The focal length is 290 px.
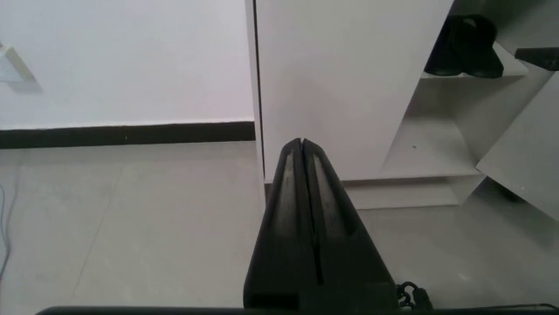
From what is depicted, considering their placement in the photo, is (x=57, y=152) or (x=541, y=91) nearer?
(x=541, y=91)

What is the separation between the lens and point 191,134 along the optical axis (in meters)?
0.796

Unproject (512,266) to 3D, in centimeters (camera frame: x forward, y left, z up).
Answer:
(63.6, -53.7, -24.2)

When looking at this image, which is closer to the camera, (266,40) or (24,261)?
(266,40)

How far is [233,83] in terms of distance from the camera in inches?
27.66

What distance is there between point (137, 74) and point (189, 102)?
0.443ft

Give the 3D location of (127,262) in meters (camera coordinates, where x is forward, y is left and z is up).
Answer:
(0.620, 0.331, -0.226)

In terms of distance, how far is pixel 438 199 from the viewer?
28.71 inches

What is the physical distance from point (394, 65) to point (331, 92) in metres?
0.096

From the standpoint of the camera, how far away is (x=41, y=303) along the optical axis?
56.8cm

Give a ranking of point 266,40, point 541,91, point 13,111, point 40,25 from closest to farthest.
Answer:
1. point 266,40
2. point 541,91
3. point 40,25
4. point 13,111

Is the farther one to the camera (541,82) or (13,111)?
(13,111)

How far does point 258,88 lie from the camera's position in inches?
16.39

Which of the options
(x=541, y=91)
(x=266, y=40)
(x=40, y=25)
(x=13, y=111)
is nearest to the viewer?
(x=266, y=40)

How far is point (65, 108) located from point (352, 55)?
0.726 m

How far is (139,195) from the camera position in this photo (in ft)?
2.355

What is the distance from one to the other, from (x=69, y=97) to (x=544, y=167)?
1.028 m

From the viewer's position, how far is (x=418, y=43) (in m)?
0.380

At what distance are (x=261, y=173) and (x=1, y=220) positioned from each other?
653 mm

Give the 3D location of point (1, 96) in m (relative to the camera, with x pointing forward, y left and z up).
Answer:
(0.682, 0.672, 0.155)

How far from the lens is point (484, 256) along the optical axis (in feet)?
2.128

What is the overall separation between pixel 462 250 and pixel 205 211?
61.9 cm

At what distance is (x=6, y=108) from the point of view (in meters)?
0.708
